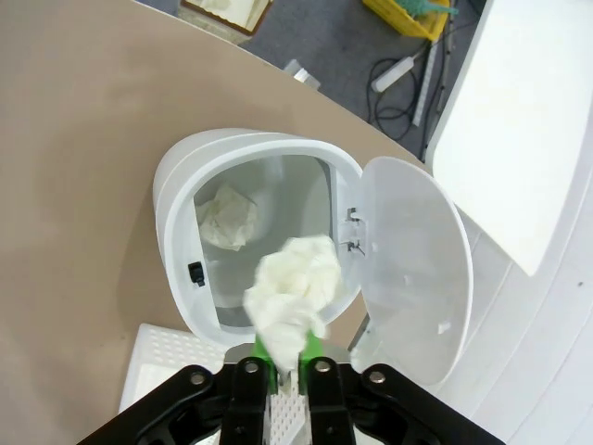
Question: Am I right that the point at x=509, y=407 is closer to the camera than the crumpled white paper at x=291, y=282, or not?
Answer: no

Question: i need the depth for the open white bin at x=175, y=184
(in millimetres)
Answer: 168 millimetres

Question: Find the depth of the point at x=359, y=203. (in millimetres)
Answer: 202 millimetres

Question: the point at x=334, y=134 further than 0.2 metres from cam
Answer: yes

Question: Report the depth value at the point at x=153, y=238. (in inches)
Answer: 11.4 inches

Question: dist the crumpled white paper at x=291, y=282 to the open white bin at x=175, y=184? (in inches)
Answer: 3.4 inches

